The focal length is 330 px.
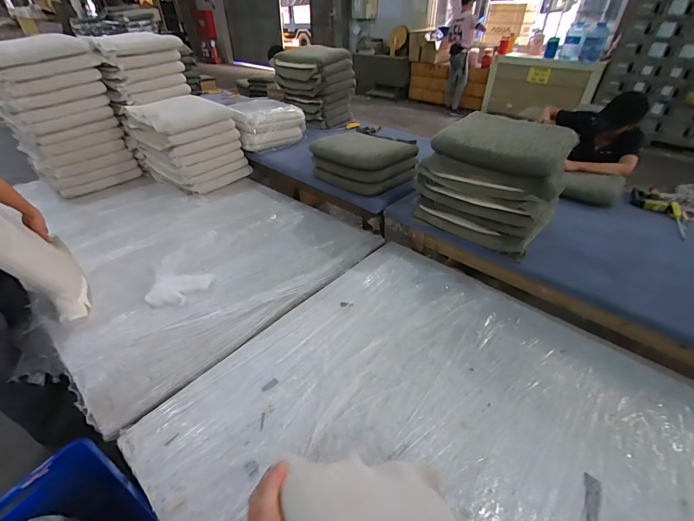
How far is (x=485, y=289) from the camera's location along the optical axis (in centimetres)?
127.5

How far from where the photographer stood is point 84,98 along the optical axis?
5.706 feet

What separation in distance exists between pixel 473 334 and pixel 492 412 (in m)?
0.264

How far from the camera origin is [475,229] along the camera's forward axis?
1268 millimetres

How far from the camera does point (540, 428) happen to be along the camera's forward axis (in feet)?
2.853

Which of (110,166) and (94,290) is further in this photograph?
(110,166)

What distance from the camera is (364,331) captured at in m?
1.115

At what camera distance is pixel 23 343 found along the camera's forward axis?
1.170 meters

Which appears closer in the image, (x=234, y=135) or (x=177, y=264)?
(x=177, y=264)

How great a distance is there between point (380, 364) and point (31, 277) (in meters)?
1.139

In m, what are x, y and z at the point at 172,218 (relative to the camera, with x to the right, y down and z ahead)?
(-0.883, -0.213, 1.682)

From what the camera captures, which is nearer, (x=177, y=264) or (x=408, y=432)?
(x=408, y=432)

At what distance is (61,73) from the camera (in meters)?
1.628

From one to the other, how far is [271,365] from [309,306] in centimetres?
26.8

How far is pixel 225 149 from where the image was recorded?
1.934 meters

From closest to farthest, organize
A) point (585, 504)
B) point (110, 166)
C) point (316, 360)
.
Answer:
point (585, 504), point (316, 360), point (110, 166)

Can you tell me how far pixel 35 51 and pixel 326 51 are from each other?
149.7 cm

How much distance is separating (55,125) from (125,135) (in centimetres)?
30.6

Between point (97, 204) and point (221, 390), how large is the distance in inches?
58.24

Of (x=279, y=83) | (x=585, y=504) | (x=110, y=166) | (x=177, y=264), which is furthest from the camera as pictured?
(x=279, y=83)

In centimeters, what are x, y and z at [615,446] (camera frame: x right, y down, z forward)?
(66.2, 45.8, 82.0)

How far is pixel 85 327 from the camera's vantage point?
3.709 ft

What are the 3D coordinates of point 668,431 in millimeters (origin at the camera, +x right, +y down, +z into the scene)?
(816, 433, 844)
